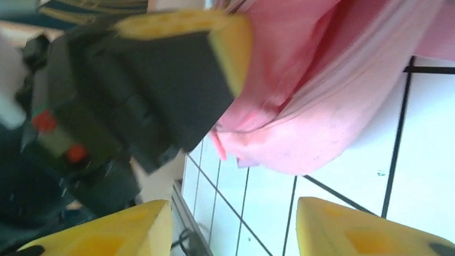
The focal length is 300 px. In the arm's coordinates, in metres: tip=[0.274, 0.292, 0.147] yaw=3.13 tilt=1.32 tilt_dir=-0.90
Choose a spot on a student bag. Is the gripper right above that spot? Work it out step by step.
Student bag: at (327, 69)
Going straight down, the gripper lands: right of the image
Offset right in the image ≈ -0.019 m
Offset up in the image ≈ 0.073 m
Image right, in the arm's axes = (cos(yaw), sin(yaw)) = (cos(3.13), sin(3.13)) = (-1.000, 0.012)
Image up, in the arm's axes = (-sin(yaw), cos(yaw)) = (-0.012, -1.000)
Move = offset right * image right + offset up * image up = -0.019 * (-1.000, 0.012) + 0.073 * (-0.012, -1.000) = (0.018, -0.073) m
Goal = tip + move = (0.274, 0.292) + (0.018, -0.073) = (0.292, 0.219) m
Distance to move = sqrt(0.018^2 + (-0.073)^2) = 0.075 m
Lined up (within 0.02 m)? 0.075 >= 0.02, so no
